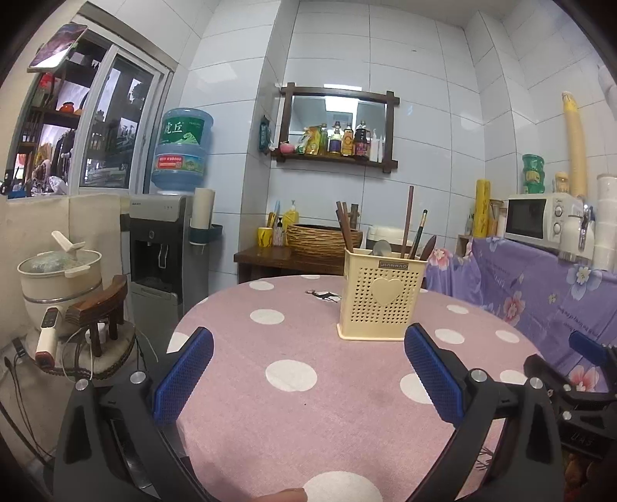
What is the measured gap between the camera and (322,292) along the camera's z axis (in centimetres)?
64.6

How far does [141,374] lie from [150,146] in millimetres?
1297

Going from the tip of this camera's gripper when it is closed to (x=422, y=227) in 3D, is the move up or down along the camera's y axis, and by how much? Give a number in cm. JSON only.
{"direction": "up", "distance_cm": 9.9}

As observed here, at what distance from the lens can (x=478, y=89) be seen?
110.8cm

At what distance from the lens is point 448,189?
1317 millimetres

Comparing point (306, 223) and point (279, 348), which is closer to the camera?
point (279, 348)

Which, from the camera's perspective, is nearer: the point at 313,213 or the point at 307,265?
the point at 307,265

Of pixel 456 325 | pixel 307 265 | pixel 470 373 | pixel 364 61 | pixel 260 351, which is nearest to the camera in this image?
pixel 470 373

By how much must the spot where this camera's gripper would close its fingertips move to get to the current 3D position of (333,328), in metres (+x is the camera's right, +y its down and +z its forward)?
(0.048, 0.099, 0.310)

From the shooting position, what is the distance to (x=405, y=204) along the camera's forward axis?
1374 mm

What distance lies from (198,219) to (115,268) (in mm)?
483

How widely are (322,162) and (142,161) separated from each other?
3.444 feet

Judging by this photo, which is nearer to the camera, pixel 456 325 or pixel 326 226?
pixel 456 325

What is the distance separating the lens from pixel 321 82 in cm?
127.5

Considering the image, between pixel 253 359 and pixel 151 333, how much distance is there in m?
0.960

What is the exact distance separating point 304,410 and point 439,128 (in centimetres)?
170.9

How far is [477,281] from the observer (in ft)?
3.143

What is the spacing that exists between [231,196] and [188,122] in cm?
42.3

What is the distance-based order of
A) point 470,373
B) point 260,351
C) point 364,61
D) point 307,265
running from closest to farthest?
point 470,373
point 260,351
point 307,265
point 364,61

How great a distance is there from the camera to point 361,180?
138.0cm

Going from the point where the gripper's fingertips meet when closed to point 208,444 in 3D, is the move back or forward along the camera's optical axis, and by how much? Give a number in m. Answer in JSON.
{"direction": "forward", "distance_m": 0.027}

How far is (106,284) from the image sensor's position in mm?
753

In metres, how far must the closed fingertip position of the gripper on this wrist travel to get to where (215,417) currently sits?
0.179

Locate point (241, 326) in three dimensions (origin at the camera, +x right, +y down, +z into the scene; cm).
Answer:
(-12.2, 12.4, 40.8)

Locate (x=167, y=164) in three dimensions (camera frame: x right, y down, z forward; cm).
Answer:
(-60.7, -40.5, 82.5)

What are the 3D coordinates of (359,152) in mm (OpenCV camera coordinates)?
(287, -608, 1236)

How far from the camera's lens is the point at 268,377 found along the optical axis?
28.1cm
